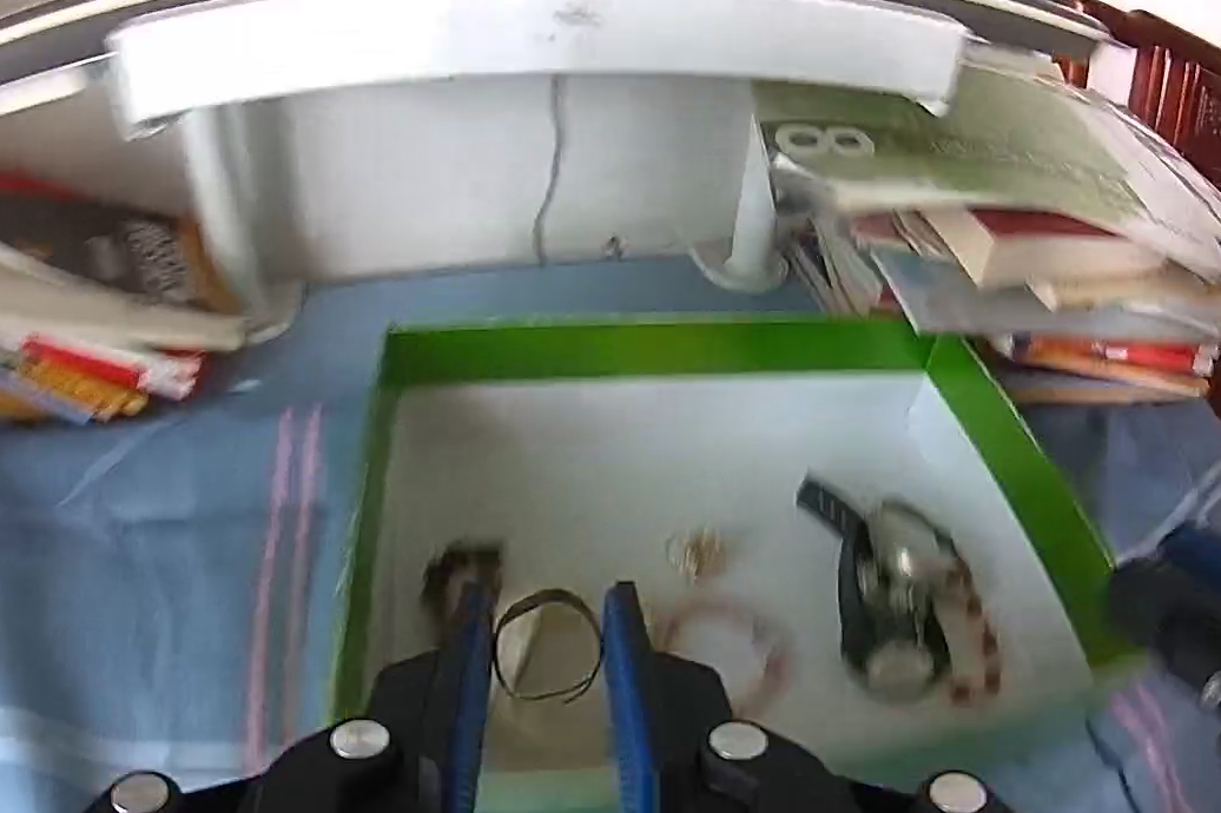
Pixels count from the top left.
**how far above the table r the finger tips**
about 14.0 centimeters

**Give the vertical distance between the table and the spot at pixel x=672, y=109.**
about 11.2 centimeters

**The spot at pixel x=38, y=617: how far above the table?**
about 0.0 centimeters

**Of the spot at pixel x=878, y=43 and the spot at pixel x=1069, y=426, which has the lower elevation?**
the spot at pixel x=1069, y=426

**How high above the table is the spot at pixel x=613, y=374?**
about 5.1 centimeters

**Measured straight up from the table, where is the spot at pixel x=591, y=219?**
about 2.2 centimeters

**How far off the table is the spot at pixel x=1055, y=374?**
about 4.2 centimeters

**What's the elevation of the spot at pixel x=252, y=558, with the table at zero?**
about 0.0 centimeters

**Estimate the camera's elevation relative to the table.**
about 25.1 centimeters

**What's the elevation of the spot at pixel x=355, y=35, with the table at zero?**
about 21.9 centimeters

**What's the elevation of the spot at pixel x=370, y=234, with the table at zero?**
about 2.2 centimeters

